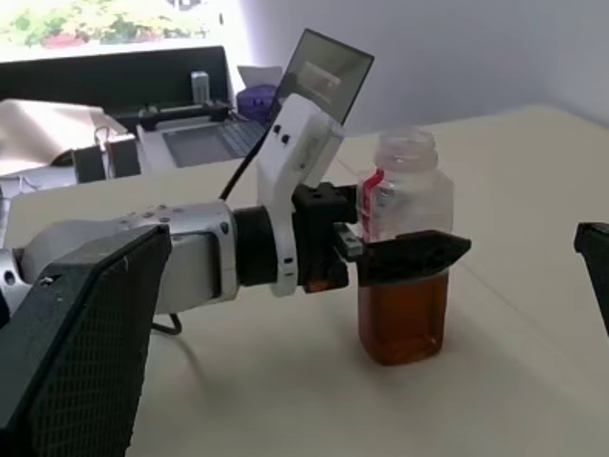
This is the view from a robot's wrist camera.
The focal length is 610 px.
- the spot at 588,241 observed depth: 10 cm
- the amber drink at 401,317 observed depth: 38 cm
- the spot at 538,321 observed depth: 43 cm
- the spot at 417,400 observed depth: 37 cm
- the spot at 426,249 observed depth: 35 cm
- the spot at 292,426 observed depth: 36 cm
